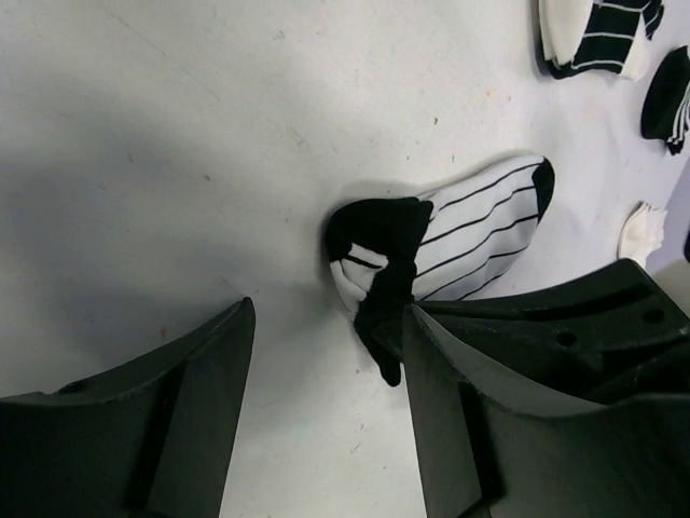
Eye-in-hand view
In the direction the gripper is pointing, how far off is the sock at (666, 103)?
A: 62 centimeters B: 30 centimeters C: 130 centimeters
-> B
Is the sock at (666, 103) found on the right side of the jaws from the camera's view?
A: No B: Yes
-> B
